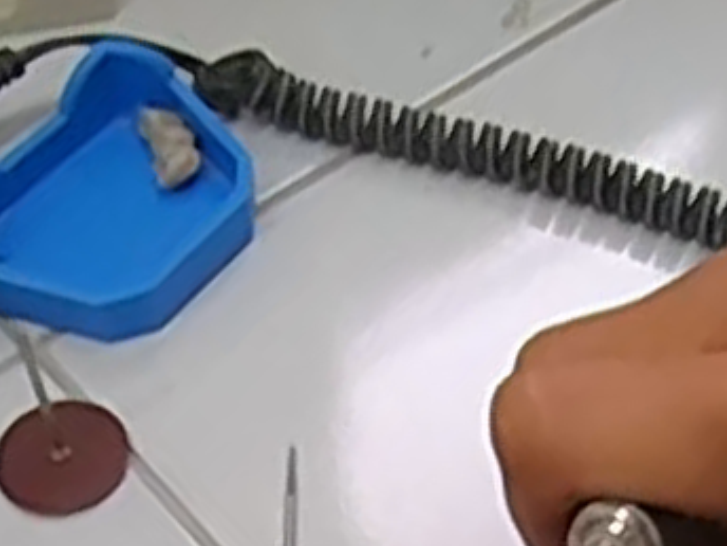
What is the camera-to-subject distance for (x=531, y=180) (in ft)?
1.328

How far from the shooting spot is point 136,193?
404mm

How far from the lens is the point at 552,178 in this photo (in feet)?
1.319

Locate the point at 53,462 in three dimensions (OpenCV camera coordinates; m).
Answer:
(-0.072, 0.044, 0.351)

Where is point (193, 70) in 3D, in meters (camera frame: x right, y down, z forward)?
(-0.048, -0.056, 0.427)

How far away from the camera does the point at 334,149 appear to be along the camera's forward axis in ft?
1.376

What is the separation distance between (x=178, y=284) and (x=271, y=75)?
7.0cm

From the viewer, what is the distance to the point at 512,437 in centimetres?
24.0

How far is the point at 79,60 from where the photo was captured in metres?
0.413

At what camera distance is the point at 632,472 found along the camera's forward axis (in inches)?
9.09

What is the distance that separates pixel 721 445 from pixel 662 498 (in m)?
0.012

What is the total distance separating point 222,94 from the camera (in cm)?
42.1

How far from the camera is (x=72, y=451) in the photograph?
0.352 metres

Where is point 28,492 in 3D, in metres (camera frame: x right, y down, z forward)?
(-0.077, 0.050, 0.347)
